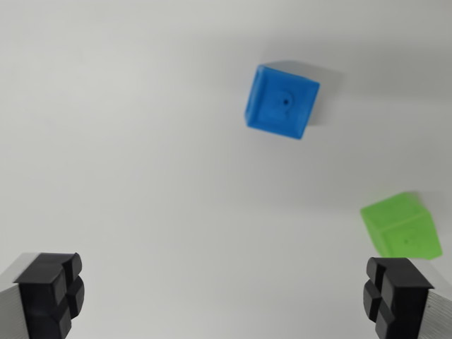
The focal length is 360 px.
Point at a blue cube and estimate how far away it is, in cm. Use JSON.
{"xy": [281, 100], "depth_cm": 32.7}
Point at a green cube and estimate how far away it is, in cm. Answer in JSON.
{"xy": [400, 226], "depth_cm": 35.8}
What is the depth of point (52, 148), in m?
0.392
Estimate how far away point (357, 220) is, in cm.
41.5
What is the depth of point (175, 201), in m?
0.410
